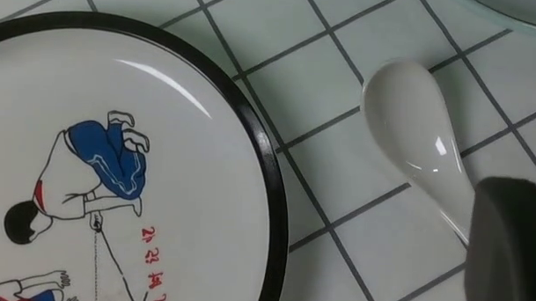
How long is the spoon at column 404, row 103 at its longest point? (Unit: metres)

0.072 m

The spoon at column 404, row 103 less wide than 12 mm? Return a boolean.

False

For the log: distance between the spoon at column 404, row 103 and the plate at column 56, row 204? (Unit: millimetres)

158 mm

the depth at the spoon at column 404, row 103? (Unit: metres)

0.350 m

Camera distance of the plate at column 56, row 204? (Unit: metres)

0.343 m

